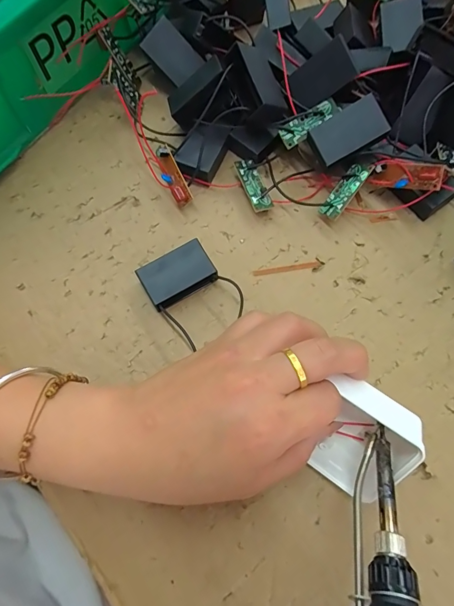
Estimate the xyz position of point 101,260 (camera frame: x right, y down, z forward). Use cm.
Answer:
(-9.0, -3.1, 26.8)

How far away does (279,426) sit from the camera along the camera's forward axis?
159mm

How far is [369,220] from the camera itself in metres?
0.276

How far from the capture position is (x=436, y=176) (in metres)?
0.240

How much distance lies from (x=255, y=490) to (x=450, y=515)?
12.3 centimetres

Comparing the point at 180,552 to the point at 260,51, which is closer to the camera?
the point at 180,552

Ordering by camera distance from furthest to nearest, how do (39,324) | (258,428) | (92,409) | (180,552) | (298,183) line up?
(298,183) > (39,324) > (180,552) > (92,409) > (258,428)

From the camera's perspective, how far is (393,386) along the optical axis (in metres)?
0.238

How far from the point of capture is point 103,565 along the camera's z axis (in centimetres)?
21.0

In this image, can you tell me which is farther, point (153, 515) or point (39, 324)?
point (39, 324)

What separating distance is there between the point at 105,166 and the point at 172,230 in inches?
3.13

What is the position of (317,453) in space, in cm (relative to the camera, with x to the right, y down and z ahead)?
(5.3, 8.8, 21.7)

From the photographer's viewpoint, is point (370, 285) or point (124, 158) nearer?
point (370, 285)

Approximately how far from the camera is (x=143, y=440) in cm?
17.1

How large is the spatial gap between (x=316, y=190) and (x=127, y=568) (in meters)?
0.274

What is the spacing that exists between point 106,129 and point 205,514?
0.960 ft

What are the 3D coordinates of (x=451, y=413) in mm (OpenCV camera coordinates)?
(139, 69, 232)

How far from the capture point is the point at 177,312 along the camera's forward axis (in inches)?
10.14

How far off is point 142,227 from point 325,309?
145 millimetres

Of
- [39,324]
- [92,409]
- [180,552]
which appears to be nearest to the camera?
[92,409]

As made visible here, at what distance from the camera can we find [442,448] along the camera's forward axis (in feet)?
0.741

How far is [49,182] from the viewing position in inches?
11.35

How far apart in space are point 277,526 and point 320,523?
0.082 feet
